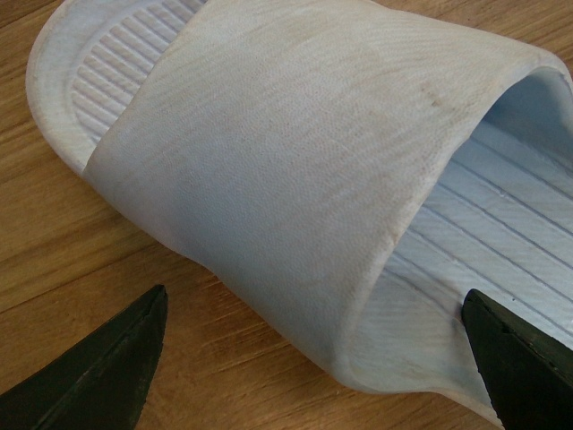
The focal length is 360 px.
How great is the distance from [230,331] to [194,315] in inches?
0.53

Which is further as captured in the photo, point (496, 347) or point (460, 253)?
point (460, 253)

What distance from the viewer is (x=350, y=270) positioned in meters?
0.066

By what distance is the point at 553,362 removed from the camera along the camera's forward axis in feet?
0.229

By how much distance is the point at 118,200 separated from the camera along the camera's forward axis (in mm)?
97

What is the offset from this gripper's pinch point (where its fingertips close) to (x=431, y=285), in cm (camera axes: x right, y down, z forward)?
(3.6, -0.3, 0.7)

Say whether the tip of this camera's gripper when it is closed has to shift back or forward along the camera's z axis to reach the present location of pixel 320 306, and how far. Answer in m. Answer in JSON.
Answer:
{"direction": "back", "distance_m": 0.031}

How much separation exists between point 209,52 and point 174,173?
3.0cm

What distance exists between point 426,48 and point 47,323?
14.5 cm

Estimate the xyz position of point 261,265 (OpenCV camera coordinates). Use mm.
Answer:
(-5, 10, 76)

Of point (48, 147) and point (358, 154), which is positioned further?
point (48, 147)

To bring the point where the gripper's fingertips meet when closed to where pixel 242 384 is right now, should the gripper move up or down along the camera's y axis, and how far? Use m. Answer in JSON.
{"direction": "down", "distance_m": 0.033}

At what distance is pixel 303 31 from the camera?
0.083 m

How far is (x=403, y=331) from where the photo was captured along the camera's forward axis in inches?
4.18

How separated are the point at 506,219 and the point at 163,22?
13.1 cm

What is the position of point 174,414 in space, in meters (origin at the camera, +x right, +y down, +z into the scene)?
(-0.038, 0.066, 0.120)

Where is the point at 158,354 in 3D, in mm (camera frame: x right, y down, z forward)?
(-33, 35, 92)

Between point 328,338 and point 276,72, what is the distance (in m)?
0.058

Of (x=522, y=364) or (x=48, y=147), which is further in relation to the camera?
(x=48, y=147)

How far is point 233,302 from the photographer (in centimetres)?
12.2

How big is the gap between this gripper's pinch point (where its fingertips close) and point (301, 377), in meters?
0.036

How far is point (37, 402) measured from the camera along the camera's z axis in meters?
0.059

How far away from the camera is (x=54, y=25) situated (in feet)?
0.394

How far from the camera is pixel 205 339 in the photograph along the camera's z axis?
12.2 cm

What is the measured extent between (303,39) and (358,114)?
0.081 feet
